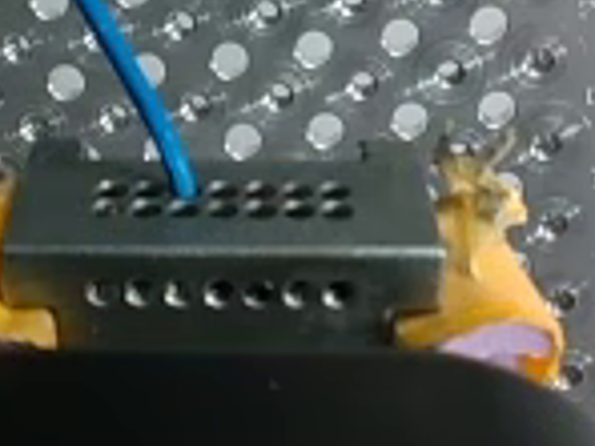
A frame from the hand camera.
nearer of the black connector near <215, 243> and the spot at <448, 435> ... The spot at <448, 435>
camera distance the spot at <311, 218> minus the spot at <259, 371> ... 0.03 metres
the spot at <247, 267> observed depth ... 0.12 metres
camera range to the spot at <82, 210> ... 0.12 metres
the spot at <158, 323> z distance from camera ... 0.12 metres
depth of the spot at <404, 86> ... 0.28 metres
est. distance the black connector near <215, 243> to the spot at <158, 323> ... 0.01 metres
